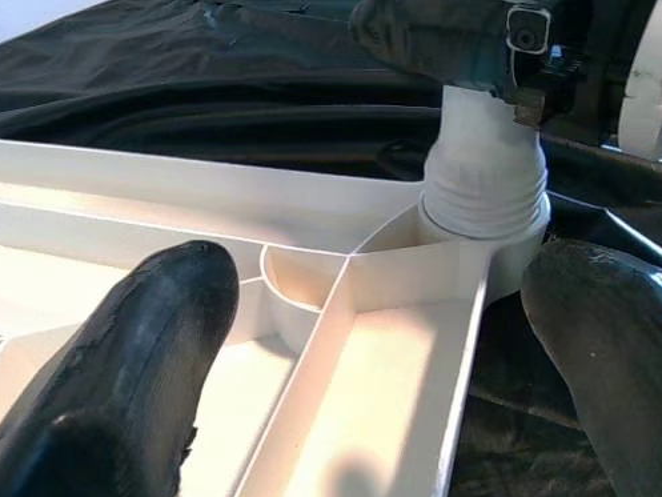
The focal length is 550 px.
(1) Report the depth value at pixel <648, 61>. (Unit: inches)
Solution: ~5.2 inches
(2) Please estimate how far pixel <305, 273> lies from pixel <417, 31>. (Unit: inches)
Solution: ~4.0 inches
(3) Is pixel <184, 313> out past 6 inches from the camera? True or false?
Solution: false
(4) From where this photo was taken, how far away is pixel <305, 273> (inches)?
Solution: ~8.6 inches
